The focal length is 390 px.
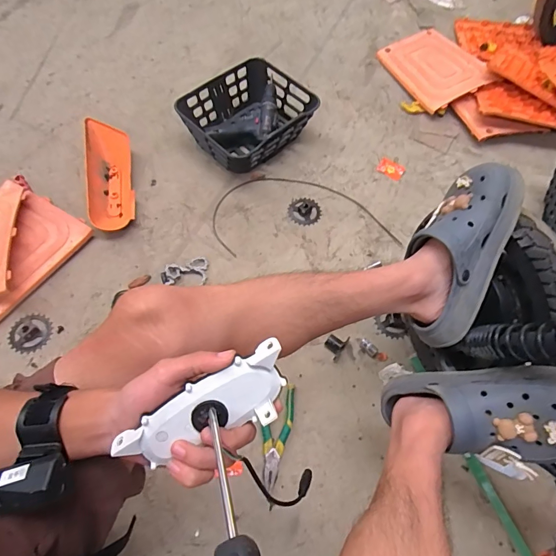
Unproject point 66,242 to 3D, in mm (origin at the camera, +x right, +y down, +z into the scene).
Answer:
(-496, -84, 913)

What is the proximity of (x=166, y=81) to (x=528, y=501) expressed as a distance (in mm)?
1412

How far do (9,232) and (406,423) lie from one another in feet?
2.872

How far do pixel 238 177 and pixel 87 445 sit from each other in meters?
0.839

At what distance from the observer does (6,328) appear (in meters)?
0.829

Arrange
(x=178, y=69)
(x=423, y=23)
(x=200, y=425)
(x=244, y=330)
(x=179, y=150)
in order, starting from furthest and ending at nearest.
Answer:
1. (x=423, y=23)
2. (x=178, y=69)
3. (x=179, y=150)
4. (x=244, y=330)
5. (x=200, y=425)

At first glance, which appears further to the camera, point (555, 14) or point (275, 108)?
point (555, 14)

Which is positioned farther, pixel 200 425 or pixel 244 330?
pixel 244 330

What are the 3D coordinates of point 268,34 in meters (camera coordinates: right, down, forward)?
(-0.034, -0.831, 1.341)

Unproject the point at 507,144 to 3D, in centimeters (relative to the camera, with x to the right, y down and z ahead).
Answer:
(68.5, -39.8, 117.8)

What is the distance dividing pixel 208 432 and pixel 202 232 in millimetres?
720

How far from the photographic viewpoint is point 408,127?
1.195m

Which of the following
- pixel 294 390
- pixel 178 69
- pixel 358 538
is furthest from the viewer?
pixel 178 69

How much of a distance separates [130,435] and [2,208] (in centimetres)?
84.6

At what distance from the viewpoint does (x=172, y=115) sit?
1149 mm

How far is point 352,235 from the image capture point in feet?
3.278

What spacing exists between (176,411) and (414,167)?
1.021m

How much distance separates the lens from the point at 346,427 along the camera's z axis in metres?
0.776

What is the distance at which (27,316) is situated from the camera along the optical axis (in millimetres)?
849

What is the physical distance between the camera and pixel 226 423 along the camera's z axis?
0.319m

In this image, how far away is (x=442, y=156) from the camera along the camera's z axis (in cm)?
113.2

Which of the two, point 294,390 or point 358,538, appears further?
point 294,390

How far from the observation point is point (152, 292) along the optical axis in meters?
0.407
